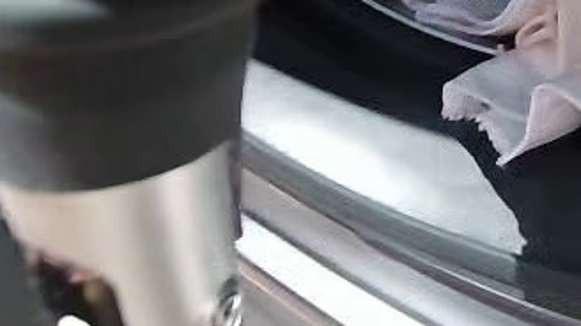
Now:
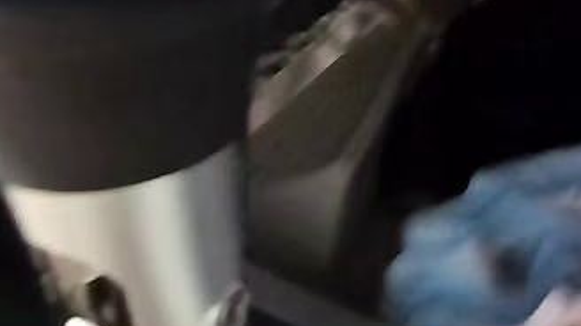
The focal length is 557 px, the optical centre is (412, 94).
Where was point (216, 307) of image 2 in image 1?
on the gripper
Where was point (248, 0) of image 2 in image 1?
on the gripper
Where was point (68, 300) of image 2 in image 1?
on the gripper
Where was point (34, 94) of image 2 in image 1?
on the gripper
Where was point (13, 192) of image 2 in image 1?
on the gripper
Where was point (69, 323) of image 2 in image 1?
on the gripper
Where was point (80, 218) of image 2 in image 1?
on the gripper
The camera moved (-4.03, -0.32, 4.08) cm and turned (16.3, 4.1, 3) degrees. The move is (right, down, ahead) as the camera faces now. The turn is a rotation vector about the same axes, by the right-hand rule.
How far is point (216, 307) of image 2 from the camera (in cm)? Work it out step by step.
In image 1: it moves with the camera, so can't triangulate
Depth ≈ 7.9 cm
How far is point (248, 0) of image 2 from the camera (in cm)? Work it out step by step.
In image 1: it moves with the camera, so can't triangulate
Depth ≈ 5.8 cm
